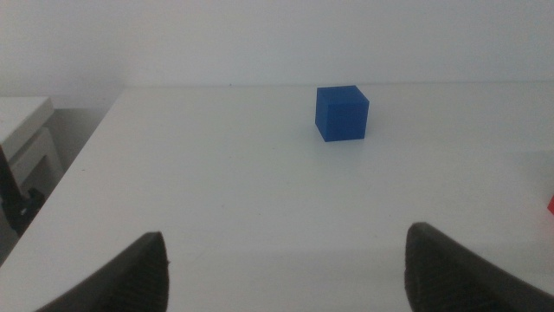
Planning a pinch grasp on the blue cube at (341,113): how wide is it, in cm? Digits only. Answer: 6.6
